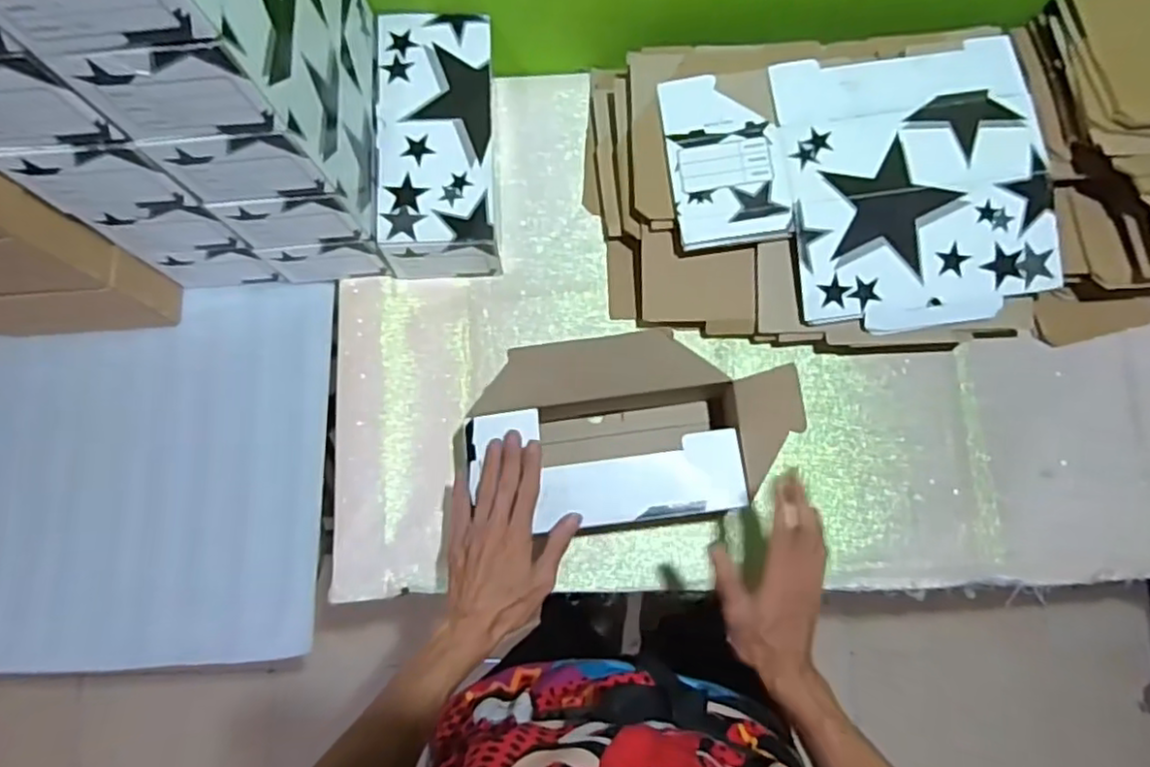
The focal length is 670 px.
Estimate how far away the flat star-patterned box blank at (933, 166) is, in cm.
70.7
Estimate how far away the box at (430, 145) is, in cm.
75.4
